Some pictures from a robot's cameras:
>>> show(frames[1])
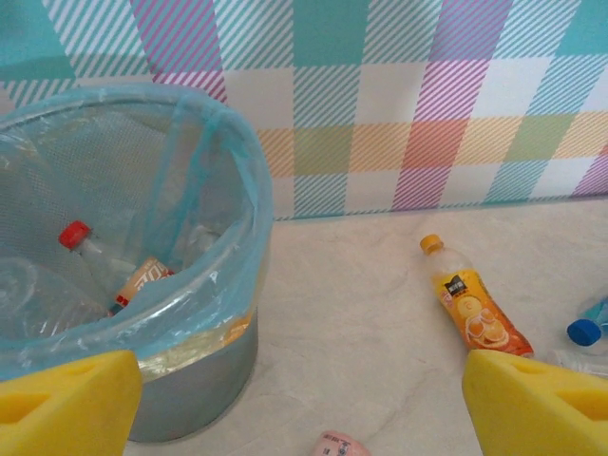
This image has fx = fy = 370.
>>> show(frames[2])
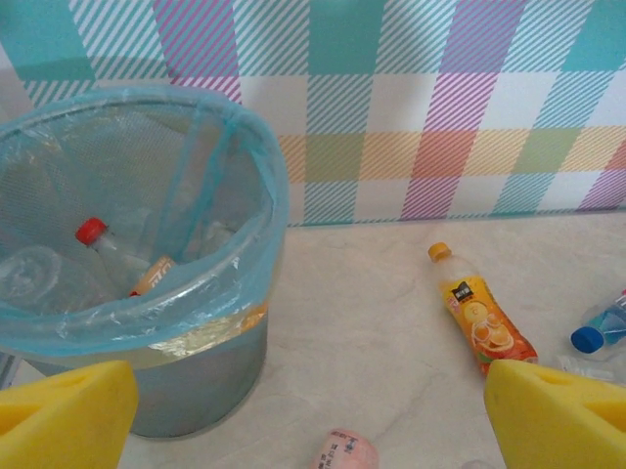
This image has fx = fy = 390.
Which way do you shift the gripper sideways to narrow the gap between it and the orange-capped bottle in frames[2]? right
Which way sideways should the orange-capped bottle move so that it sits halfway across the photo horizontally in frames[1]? left
